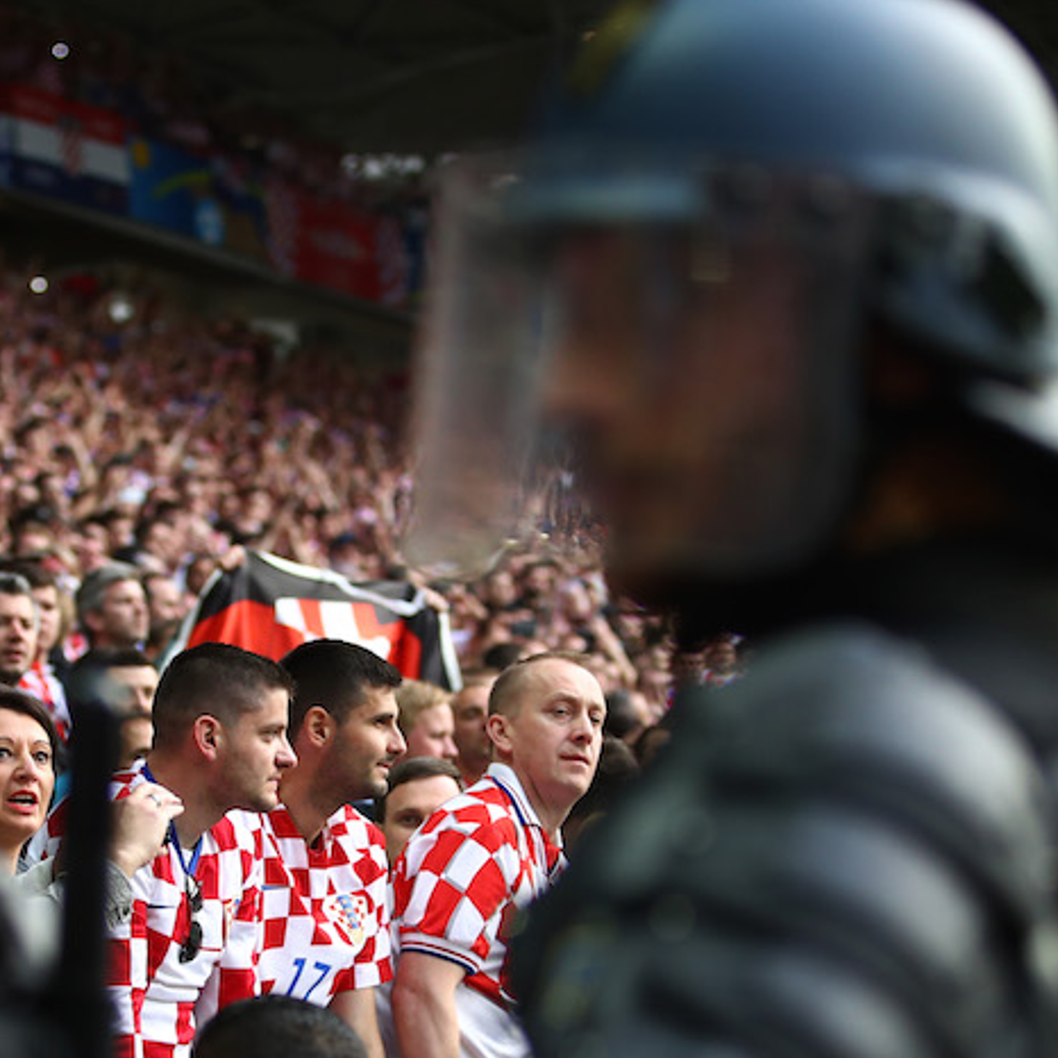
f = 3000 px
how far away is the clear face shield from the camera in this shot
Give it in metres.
1.55 meters.
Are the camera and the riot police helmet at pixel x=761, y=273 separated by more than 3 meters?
Nope.
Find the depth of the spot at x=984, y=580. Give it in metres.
1.52 meters.
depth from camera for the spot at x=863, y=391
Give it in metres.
1.52 meters.
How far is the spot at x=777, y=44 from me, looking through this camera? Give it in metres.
1.53 meters.
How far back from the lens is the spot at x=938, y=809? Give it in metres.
1.43 meters.
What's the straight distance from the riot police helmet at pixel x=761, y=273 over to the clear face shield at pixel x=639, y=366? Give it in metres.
0.08 meters.
